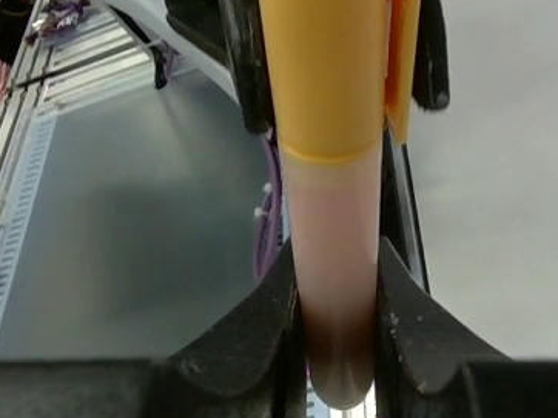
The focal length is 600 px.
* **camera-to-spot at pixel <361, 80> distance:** 0.079 m
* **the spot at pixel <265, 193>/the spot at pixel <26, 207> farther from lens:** the spot at pixel <26, 207>
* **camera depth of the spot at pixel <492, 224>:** 0.499 m
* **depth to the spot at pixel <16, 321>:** 0.700 m
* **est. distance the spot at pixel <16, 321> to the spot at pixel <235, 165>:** 0.293 m
